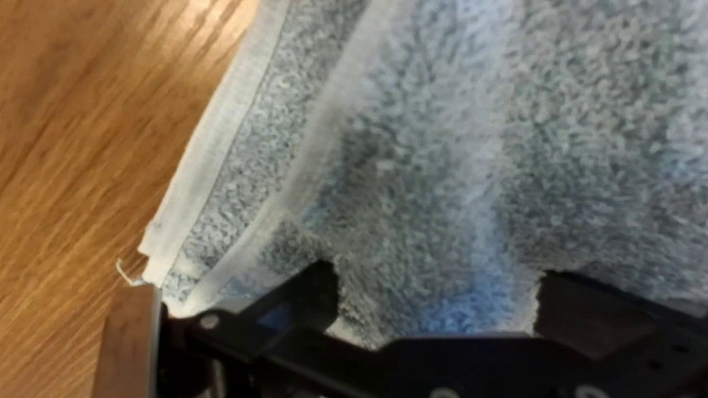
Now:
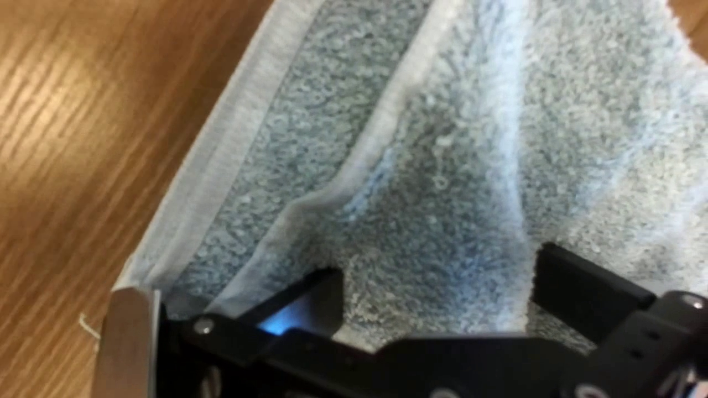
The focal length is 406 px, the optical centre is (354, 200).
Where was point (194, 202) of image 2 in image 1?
moved
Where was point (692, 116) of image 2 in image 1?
out of view
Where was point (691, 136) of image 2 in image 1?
out of view
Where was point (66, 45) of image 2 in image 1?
out of view
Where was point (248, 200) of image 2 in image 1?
moved
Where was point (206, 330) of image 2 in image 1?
on the gripper
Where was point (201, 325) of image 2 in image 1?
on the gripper
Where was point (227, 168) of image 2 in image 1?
moved
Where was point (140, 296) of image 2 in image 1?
on the gripper
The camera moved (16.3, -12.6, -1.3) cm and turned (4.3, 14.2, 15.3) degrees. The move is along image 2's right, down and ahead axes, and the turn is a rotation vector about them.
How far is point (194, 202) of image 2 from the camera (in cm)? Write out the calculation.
Match in image 1: it moved, so can't triangulate
Depth: about 11.8 cm
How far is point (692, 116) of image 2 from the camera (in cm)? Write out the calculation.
Match in image 1: out of view, so can't triangulate
Depth: about 13.2 cm
